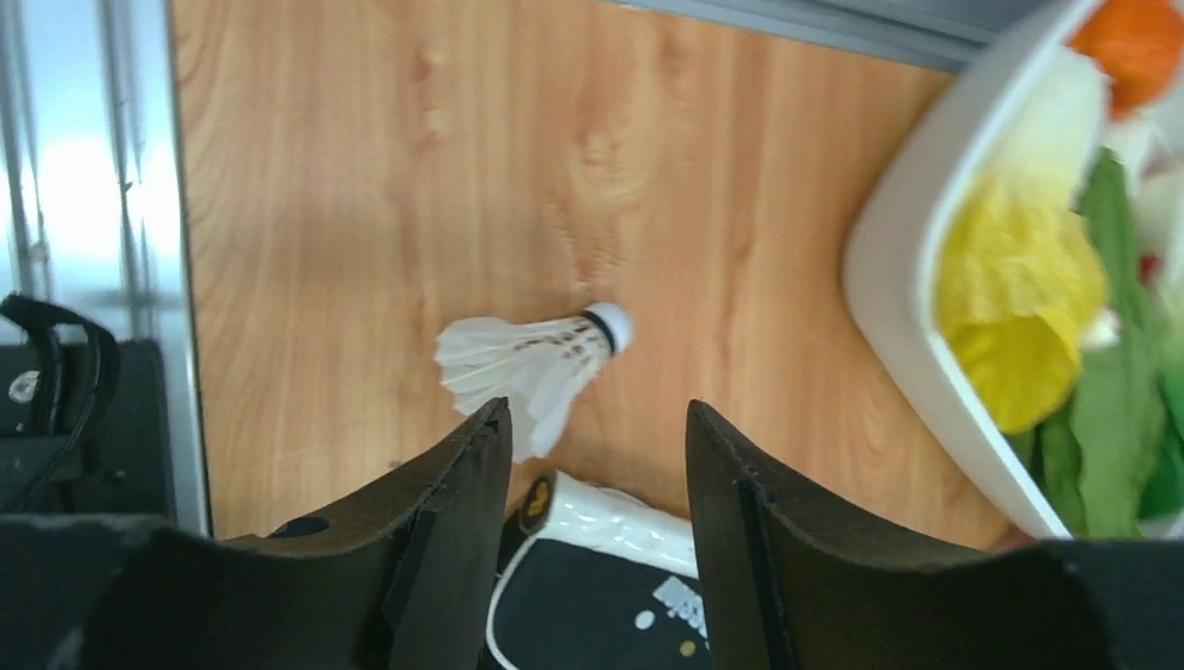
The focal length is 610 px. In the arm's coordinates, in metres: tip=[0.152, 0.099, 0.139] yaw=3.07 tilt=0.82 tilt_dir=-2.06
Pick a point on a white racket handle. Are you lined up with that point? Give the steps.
White racket handle: at (615, 519)
Spot straight below the gripper: (490, 343)
Error right in the image ≈ 0.052 m
Error up in the image ≈ -0.081 m
Image right, in the arm's axes = (cos(yaw), sin(yaw)) = (cos(3.07), sin(3.07)) = (-0.997, 0.072)
Image up, in the arm's axes = (-sin(yaw), cos(yaw)) = (-0.072, -0.997)
Move = error right × image right + error up × image up = 0.052 × (-0.997, 0.072) + (-0.081) × (-0.072, -0.997) = (-0.046, 0.085) m
Goal = tip + move = (0.152, 0.099) + (-0.046, 0.085) = (0.106, 0.184) m
Length of the move = √((-0.046)² + 0.085²) = 0.097 m
Lined up (within 0.02 m)? 0.097 ≥ 0.02, so no
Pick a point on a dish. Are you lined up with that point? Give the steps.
Dish: at (895, 314)
Spot straight below the gripper: (490, 343)
Error right in the image ≈ 0.200 m
Error up in the image ≈ 0.007 m
Image right, in the arm's axes = (cos(yaw), sin(yaw)) = (cos(3.07), sin(3.07)) = (-0.997, 0.072)
Image up, in the arm's axes = (-sin(yaw), cos(yaw)) = (-0.072, -0.997)
Move = error right × image right + error up × image up = 0.200 × (-0.997, 0.072) + 0.007 × (-0.072, -0.997) = (-0.200, 0.007) m
Goal = tip + move = (0.152, 0.099) + (-0.200, 0.007) = (-0.048, 0.106) m
Length of the move = √((-0.200)² + 0.007²) = 0.200 m
Lined up (within 0.02 m)? 0.200 ≥ 0.02, so no
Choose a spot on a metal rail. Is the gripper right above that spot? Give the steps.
Metal rail: at (84, 182)
Spot straight below the gripper: (490, 343)
Error right in the image ≈ -0.138 m
Error up in the image ≈ 0.061 m
Image right, in the arm's axes = (cos(yaw), sin(yaw)) = (cos(3.07), sin(3.07)) = (-0.997, 0.072)
Image up, in the arm's axes = (-sin(yaw), cos(yaw)) = (-0.072, -0.997)
Move = error right × image right + error up × image up = -0.138 × (-0.997, 0.072) + 0.061 × (-0.072, -0.997) = (0.133, -0.071) m
Goal = tip + move = (0.152, 0.099) + (0.133, -0.071) = (0.285, 0.028) m
Length of the move = √(0.133² + (-0.071)²) = 0.151 m
Lined up (within 0.02 m)? 0.151 ≥ 0.02, so no
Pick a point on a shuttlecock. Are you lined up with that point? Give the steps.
Shuttlecock: at (528, 360)
Spot straight below the gripper: (490, 343)
Error right in the image ≈ 0.012 m
Error up in the image ≈ -0.006 m
Image right, in the arm's axes = (cos(yaw), sin(yaw)) = (cos(3.07), sin(3.07)) = (-0.997, 0.072)
Image up, in the arm's axes = (-sin(yaw), cos(yaw)) = (-0.072, -0.997)
Move = error right × image right + error up × image up = 0.012 × (-0.997, 0.072) + (-0.006) × (-0.072, -0.997) = (-0.012, 0.007) m
Goal = tip + move = (0.152, 0.099) + (-0.012, 0.007) = (0.140, 0.106) m
Length of the move = √((-0.012)² + 0.007²) = 0.014 m
Lined up (within 0.02 m)? 0.014 < 0.02, so yes
